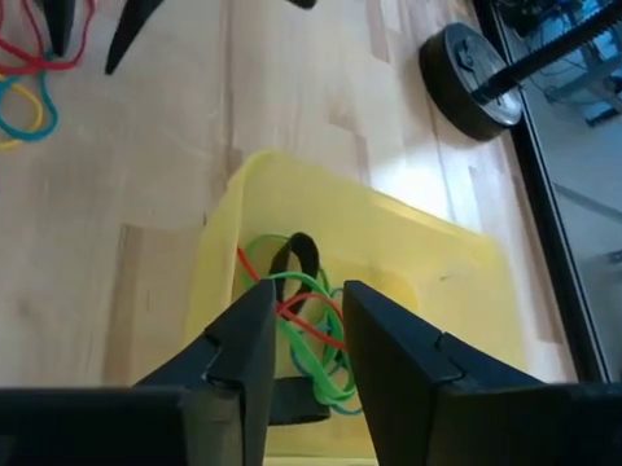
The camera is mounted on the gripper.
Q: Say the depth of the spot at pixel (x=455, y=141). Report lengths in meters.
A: about 0.419 m
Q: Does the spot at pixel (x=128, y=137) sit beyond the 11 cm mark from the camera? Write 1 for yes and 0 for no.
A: 1
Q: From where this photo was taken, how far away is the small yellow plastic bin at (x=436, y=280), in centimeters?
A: about 29.9 cm
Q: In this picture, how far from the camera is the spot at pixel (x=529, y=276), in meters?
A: about 0.410 m
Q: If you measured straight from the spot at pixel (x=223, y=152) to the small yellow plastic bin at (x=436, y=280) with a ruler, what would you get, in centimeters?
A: about 16.8 cm
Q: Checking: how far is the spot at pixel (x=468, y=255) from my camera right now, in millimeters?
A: about 275 mm
